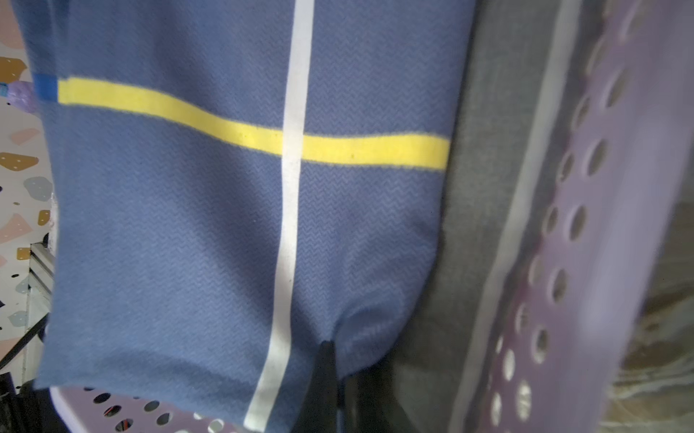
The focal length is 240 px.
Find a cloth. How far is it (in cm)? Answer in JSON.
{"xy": [184, 311], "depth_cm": 9.2}
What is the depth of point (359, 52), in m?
0.075
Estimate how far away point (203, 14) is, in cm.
8.2
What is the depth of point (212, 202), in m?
0.086
